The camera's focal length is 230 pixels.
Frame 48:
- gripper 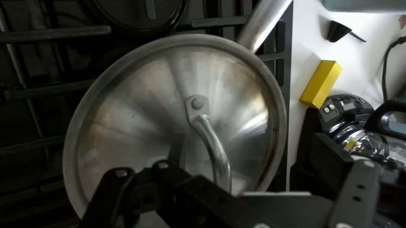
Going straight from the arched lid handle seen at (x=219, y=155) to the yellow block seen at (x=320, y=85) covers 31.0 cm.
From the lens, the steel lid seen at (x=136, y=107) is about 16.8 cm away.
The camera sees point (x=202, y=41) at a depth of 16.9 cm.
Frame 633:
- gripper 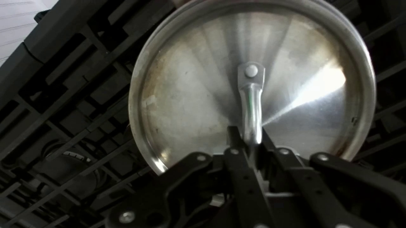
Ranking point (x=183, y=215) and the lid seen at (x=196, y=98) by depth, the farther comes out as the lid seen at (x=196, y=98).
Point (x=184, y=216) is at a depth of 10.6 cm.
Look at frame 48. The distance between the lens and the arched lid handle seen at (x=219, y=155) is 15.9 cm.
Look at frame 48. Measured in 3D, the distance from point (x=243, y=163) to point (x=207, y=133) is 7.3 cm.
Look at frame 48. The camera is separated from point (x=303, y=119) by 43.2 cm.
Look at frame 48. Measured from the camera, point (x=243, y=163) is 22.1 cm away.
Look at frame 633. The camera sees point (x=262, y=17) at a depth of 16.6 cm.
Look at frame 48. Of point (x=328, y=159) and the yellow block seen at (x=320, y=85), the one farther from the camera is the yellow block seen at (x=320, y=85).
